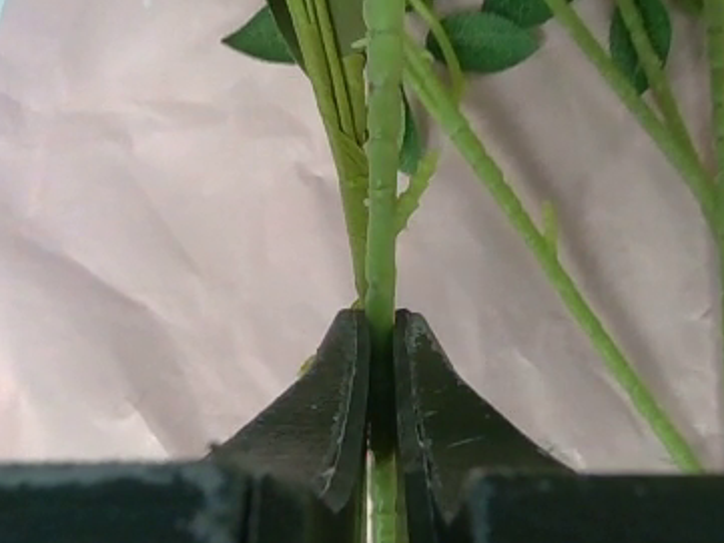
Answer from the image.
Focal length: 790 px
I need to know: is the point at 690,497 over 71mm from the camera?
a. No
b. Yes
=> a. No
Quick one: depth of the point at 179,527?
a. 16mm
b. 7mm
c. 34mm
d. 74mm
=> c. 34mm
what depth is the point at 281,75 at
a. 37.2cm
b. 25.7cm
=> b. 25.7cm
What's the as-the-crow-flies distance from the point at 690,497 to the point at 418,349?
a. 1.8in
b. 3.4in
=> b. 3.4in
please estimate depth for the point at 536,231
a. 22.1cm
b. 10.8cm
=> a. 22.1cm
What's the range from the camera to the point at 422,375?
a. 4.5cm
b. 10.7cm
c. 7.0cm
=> b. 10.7cm
